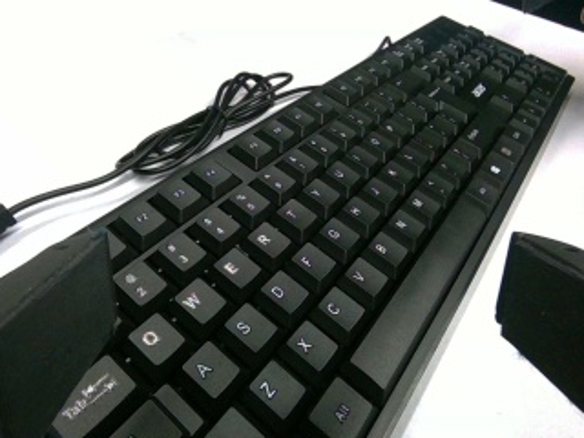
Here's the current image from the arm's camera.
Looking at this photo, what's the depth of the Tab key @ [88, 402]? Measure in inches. The Tab key @ [88, 402] lies at roughly 4.3 in from the camera.
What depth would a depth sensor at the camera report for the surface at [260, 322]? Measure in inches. The camera sees the surface at [260, 322] at a depth of 5.3 in.
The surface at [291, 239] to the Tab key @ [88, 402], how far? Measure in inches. The estimated distance from the Tab key @ [88, 402] to the surface at [291, 239] is 3.6 in.
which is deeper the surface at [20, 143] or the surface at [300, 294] Between the surface at [300, 294] and the surface at [20, 143], the one that lies farther from the camera is the surface at [20, 143].
